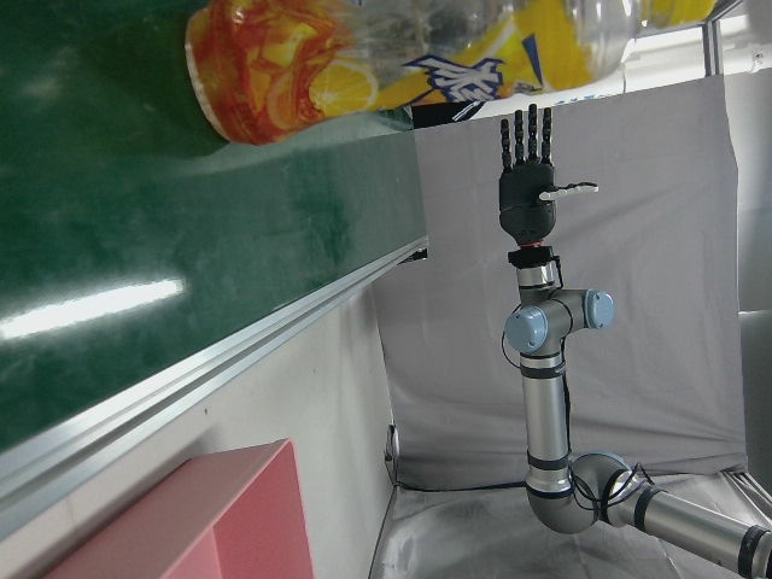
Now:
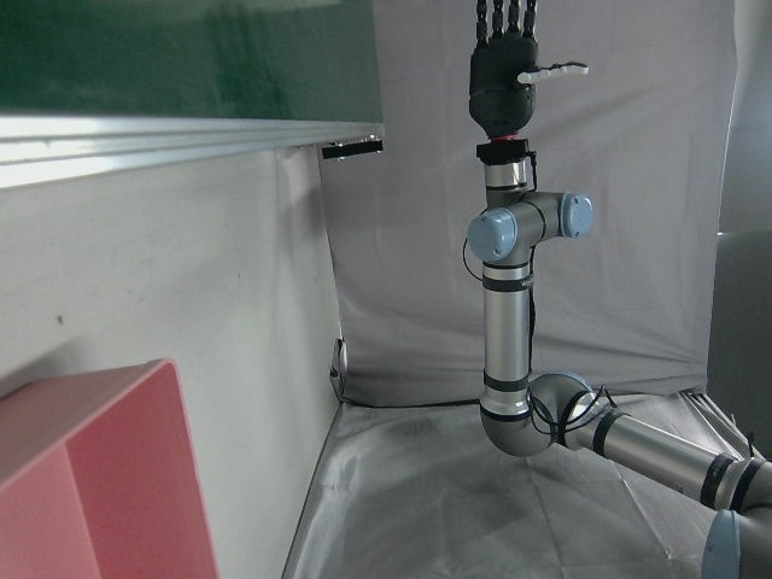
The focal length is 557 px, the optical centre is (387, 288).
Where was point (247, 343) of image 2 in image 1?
[321, 429]
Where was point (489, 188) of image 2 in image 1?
[521, 287]
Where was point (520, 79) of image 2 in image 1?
[541, 196]
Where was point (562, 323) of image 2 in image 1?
[600, 406]
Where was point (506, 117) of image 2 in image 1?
[531, 228]
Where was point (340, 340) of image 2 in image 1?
[392, 426]
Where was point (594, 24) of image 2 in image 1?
[605, 142]
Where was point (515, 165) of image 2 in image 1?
[543, 268]
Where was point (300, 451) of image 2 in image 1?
[363, 530]
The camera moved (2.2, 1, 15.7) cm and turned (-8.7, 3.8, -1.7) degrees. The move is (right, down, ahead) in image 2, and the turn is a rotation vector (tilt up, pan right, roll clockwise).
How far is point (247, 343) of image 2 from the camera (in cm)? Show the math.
Same point in image 1: (321, 429)
Lens distortion: small
Corrected for the turn = (321, 429) rotated by (8.7, -3.8, 1.7) degrees = (282, 340)
Shift in x = 282 - 247 = 35 px
Pixels from centre = 282 - 387 = -105 px
Depth = (focal length × move right - pixels from centre × move ahead) / shift = (557 × 2.2 - (-105) × 15.7) / 35 = (1225.4 - (-1648.5)) / 35 = 2873.9 / 35 = 82.1 cm
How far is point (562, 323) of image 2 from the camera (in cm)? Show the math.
Same point in image 1: (600, 406)
Lens distortion: small
Corrected for the turn = (600, 406) rotated by (8.7, -3.8, 1.7) degrees = (553, 324)
Shift in x = 553 - 562 = -9 px, too small to triangulate
Depth by eye ≈ 139.1 cm
